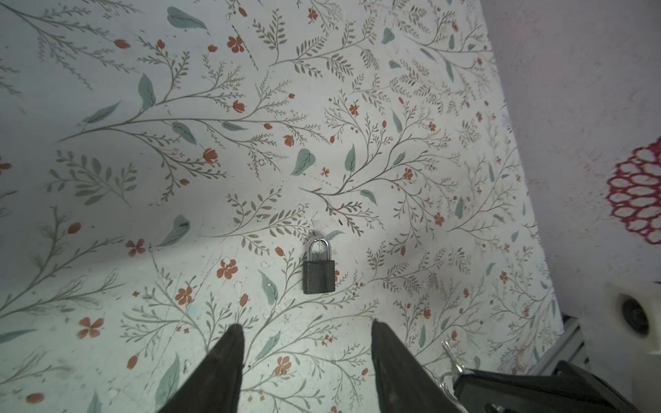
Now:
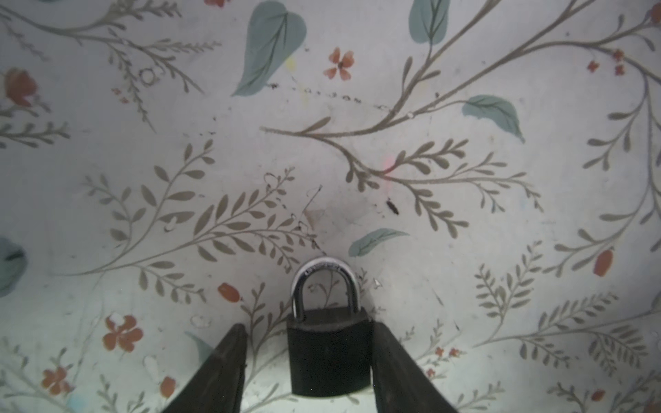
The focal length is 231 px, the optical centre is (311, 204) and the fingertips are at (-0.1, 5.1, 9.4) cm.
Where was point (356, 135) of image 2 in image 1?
[329, 195]
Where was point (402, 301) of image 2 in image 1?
[343, 260]
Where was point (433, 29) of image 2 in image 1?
[351, 167]
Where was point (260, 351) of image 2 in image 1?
[289, 281]
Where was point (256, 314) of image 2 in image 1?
[289, 262]
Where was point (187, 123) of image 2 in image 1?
[273, 181]
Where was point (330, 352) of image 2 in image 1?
[322, 273]
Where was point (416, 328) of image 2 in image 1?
[348, 273]
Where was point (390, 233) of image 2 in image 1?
[339, 232]
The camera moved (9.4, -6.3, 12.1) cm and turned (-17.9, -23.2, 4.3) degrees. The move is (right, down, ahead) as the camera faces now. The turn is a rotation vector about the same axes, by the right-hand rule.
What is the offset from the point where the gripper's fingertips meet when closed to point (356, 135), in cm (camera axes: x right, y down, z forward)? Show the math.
Match in image 1: (329, 195)
Lens distortion: small
With the camera's turn undone = (329, 195) rotated by (17.9, 23.2, -4.3) degrees = (434, 106)
Disparity in x = 434 - 356 = 78 px
Pixels from centre = 434 - 311 = 123 px
Depth = (focal length * move right - pixels from centre * move ahead) / disparity = (231 * 9.4 - 123 * 12.1) / 78 = (2171.4 - 1488.3) / 78 = 683.1 / 78 = 8.8 cm
Right of the camera: about 1.7 cm
Down from the camera: about -2.4 cm
Offset = (right, down, depth) - fingertips = (1.7, -2.4, 8.8) - (-0.1, 5.1, 9.4) = (1.8, -7.5, -0.6) cm
Would closing now pinch that exact spot? no
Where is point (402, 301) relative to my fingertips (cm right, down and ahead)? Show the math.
Match in image 1: (343, 260)
Lens distortion: small
With the camera's turn undone = (343, 260) rotated by (17.9, 23.2, -4.3) degrees = (451, 182)
Disparity in y = 182 - 301 = -119 px
Pixels from centre = 182 - 204 = -22 px
Depth = (focal length * move down - pixels from centre * move ahead) / disparity = (231 * (-6.3) - (-22) * 12.1) / (-119) = (-1455.3 - (-266.2)) / (-119) = -1189.1 / (-119) = 10.0 cm
Right of the camera: about 4.0 cm
Down from the camera: about 4.0 cm
Offset = (right, down, depth) - fingertips = (4.0, 4.0, 10.0) - (-0.1, 5.1, 9.4) = (4.1, -1.1, 0.6) cm
Would closing now pinch that exact spot? maybe
